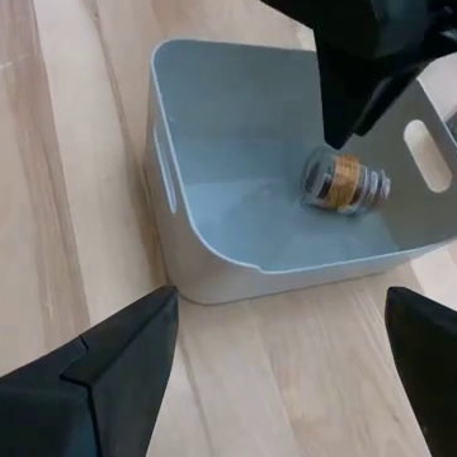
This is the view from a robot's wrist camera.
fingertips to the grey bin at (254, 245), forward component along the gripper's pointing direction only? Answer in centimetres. 16.1
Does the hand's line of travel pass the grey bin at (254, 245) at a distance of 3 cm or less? no
